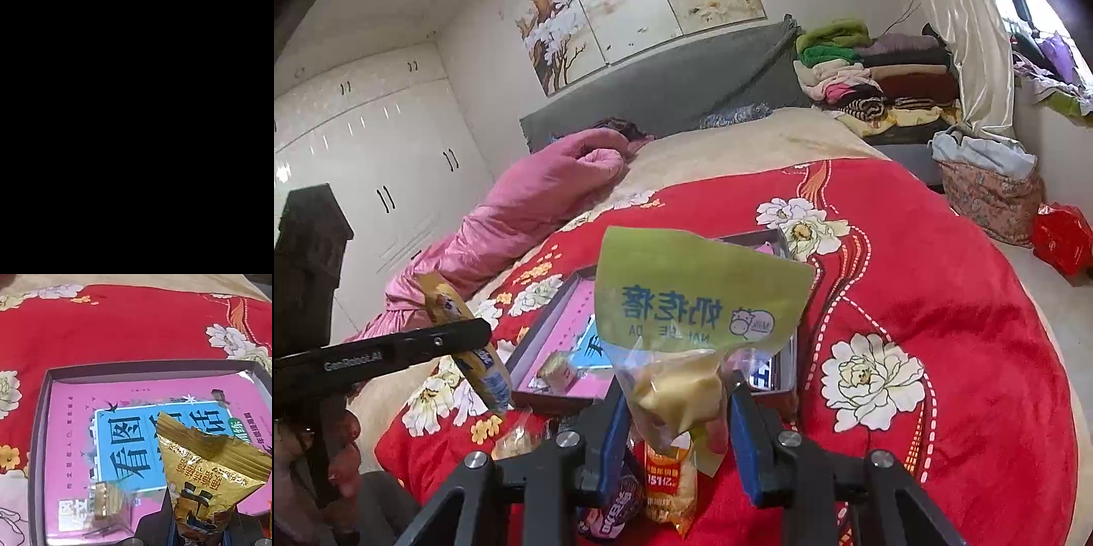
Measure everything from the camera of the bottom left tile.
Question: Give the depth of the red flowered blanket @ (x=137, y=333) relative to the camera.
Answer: 47.3 cm, roughly.

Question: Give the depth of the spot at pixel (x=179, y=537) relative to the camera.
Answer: 9.2 cm, roughly.

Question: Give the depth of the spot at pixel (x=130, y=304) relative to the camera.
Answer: 55.4 cm, roughly.

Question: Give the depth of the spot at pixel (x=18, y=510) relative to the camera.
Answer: 24.1 cm, roughly.

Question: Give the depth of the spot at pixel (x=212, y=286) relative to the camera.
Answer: 73.1 cm, roughly.

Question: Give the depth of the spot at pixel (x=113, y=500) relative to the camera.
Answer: 22.4 cm, roughly.

